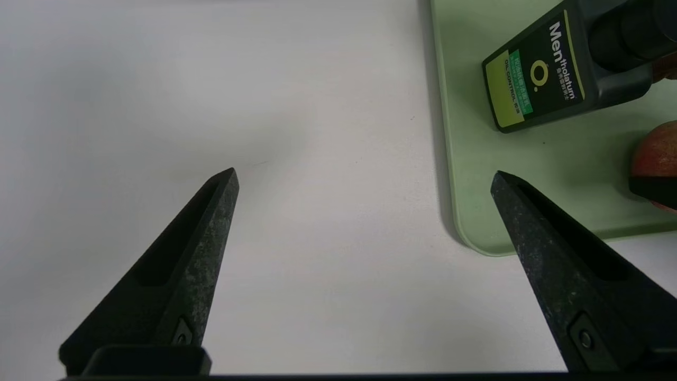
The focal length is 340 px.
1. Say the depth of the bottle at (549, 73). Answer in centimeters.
Approximately 20.4 cm.
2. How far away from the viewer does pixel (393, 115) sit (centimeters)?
Roughly 27.6 cm.
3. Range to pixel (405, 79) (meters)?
I'd say 0.277 m.
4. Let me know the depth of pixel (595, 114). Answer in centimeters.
That's 28.7 cm.
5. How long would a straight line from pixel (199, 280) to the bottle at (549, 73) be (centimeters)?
My estimate is 22.2 cm.
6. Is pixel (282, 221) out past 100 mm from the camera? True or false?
True.
